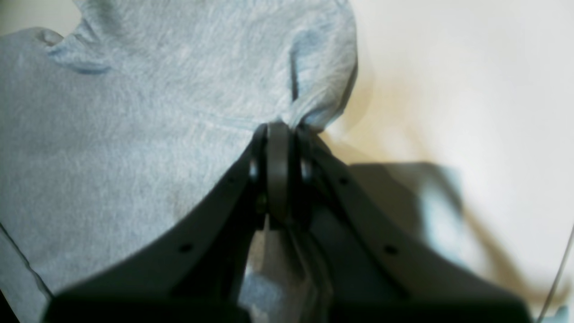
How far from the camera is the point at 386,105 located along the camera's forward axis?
4.62 inches

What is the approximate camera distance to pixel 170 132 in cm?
14.6

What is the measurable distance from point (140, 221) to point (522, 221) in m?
0.196

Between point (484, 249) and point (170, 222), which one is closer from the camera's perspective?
point (484, 249)

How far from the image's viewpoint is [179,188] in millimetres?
144

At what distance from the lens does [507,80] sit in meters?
0.099

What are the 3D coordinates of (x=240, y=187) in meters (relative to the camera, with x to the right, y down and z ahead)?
(-0.015, 0.008, 0.080)

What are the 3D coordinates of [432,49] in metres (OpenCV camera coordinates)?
(0.065, -0.050, 0.109)

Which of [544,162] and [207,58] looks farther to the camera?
[207,58]

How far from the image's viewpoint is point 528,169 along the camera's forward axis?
0.098 metres

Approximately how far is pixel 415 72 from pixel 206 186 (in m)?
0.120

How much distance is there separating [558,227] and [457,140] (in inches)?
1.95

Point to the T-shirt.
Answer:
[134,134]

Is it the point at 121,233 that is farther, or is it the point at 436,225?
the point at 121,233

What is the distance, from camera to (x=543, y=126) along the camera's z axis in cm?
9.5

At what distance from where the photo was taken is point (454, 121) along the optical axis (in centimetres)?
10.7

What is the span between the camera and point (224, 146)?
0.136 meters
